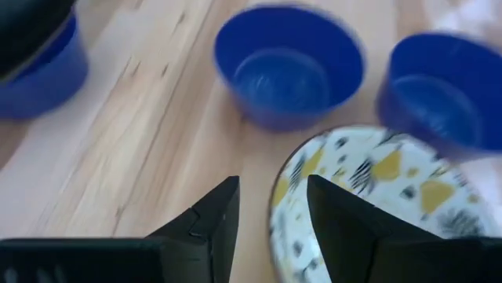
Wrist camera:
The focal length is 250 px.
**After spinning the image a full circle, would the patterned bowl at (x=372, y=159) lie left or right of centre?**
right

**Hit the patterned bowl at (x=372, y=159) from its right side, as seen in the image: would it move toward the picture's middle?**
yes

